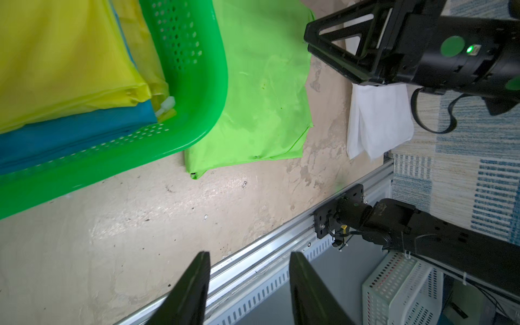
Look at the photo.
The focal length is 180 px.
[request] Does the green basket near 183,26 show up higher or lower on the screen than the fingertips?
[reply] In the frame, the green basket near 183,26 appears higher than the fingertips.
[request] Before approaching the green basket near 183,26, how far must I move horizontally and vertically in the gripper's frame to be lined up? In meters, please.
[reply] To line the gripper up with the green basket near 183,26 in its own frame, it should move 0.067 meters to the left and 0.115 meters up.
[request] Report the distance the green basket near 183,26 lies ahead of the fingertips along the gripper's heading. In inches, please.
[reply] Roughly 5.6 inches ahead of the tips.
